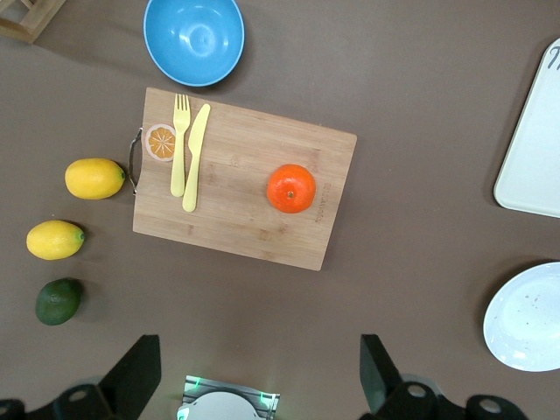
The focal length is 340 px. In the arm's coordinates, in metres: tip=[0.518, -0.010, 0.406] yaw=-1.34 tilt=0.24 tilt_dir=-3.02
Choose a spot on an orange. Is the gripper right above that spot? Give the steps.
Orange: pixel (290, 188)
Where the gripper would land: (281, 180)
Offset right in the image ≈ 0.013 m
Offset up in the image ≈ -0.011 m
Image right, in the arm's axes = (cos(yaw), sin(yaw)) = (cos(-1.34), sin(-1.34)) = (0.229, -0.973)
Image up, in the arm's axes = (-sin(yaw), cos(yaw)) = (0.973, 0.229)
Move = offset right * image right + offset up * image up = 0.013 * (0.229, -0.973) + (-0.011) * (0.973, 0.229) = (-0.008, -0.015) m
New position = tip + move = (0.518, -0.010) + (-0.008, -0.015) = (0.510, -0.025) m
Length of the move = sqrt((-0.008)^2 + (-0.015)^2) = 0.017 m
Lined up (within 0.02 m)? 0.017 < 0.02, so yes
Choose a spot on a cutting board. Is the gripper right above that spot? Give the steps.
Cutting board: pixel (234, 219)
Where the gripper would land: (281, 180)
Offset right in the image ≈ -0.083 m
Offset up in the image ≈ -0.077 m
Image right, in the arm's axes = (cos(yaw), sin(yaw)) = (cos(-1.34), sin(-1.34)) = (0.229, -0.973)
Image up, in the arm's axes = (-sin(yaw), cos(yaw)) = (0.973, 0.229)
Move = offset right * image right + offset up * image up = -0.083 * (0.229, -0.973) + (-0.077) * (0.973, 0.229) = (-0.094, 0.063) m
New position = tip + move = (0.518, -0.010) + (-0.094, 0.063) = (0.424, 0.053) m
Length of the move = sqrt((-0.094)^2 + 0.063^2) = 0.113 m
Lined up (within 0.02 m)? 0.113 >= 0.02, so no
